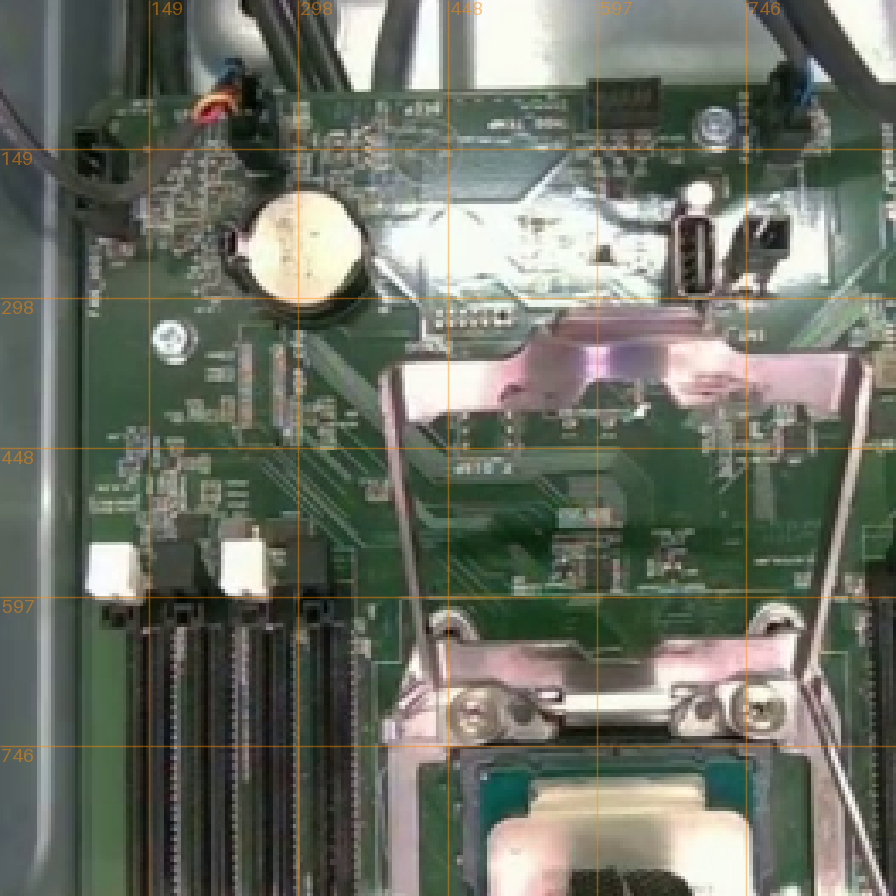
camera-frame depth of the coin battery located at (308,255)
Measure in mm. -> 169
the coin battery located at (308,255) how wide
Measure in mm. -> 23
